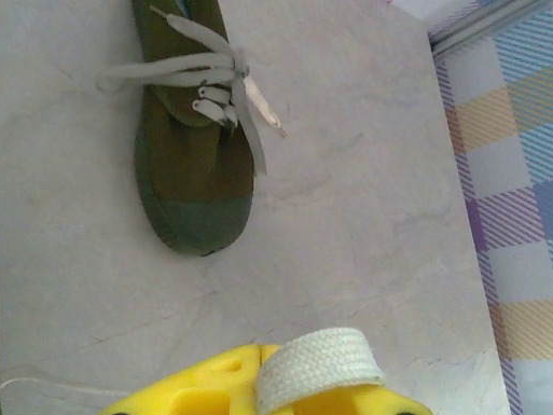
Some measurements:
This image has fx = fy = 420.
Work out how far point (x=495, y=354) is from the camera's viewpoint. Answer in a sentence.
The camera is separated from point (x=495, y=354) by 624 mm.
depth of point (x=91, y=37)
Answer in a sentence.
Point (x=91, y=37) has a depth from the camera of 325 mm.
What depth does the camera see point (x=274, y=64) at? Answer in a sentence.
Relative to the camera, point (x=274, y=64) sits at a depth of 460 mm.
